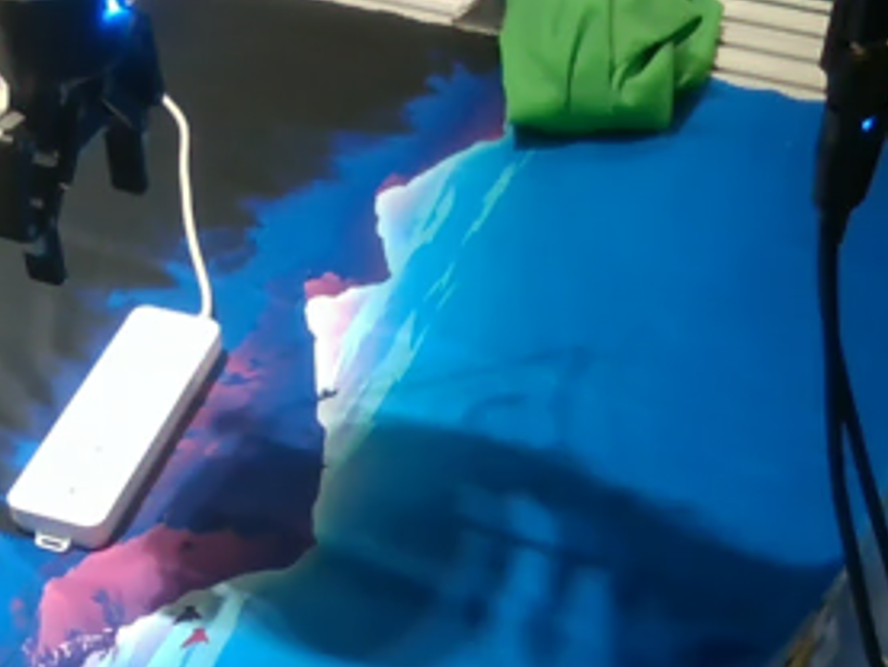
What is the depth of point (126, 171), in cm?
85.0
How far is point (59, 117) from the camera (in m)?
0.75
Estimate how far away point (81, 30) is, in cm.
70.8
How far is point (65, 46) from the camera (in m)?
0.71
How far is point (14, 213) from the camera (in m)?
0.74
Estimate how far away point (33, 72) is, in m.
0.72
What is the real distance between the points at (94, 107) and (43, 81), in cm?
5.7
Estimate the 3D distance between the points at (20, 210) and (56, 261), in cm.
5.2
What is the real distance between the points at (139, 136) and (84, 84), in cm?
7.3
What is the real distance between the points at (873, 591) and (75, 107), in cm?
45.8
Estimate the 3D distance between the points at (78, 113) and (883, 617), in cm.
46.3
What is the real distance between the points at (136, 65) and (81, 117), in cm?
7.8
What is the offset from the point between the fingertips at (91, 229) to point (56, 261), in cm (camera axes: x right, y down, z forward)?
-1.3, 2.6, -4.4
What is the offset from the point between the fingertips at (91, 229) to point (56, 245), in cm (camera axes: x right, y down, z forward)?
-1.2, 1.9, -4.9
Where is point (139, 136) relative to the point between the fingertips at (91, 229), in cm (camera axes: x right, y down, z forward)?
2.7, -5.2, -0.3
